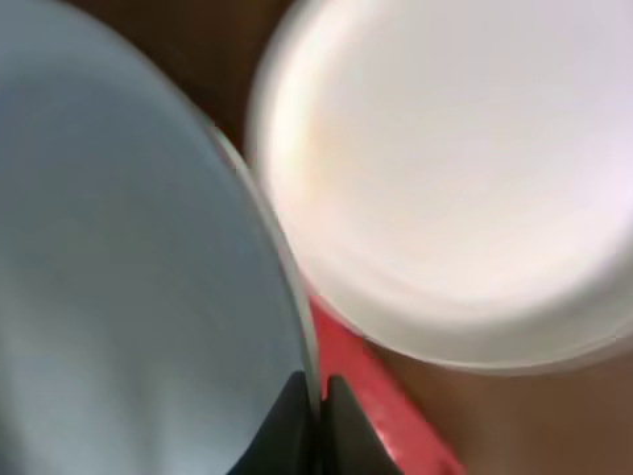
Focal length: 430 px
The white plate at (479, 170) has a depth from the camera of 186 mm.
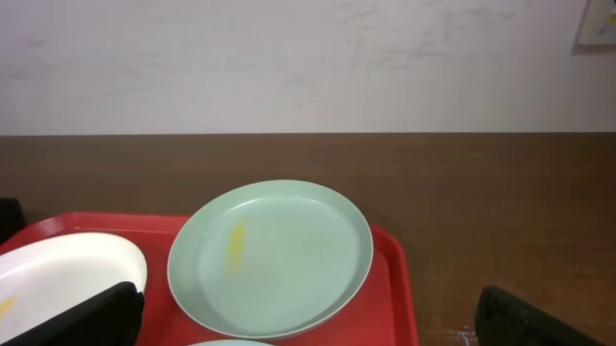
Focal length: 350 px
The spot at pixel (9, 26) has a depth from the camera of 595 mm.
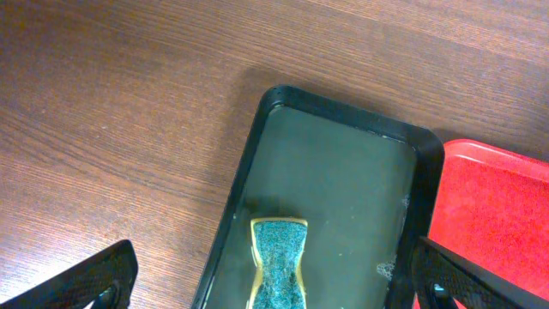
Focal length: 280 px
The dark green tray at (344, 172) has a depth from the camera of 303 mm.
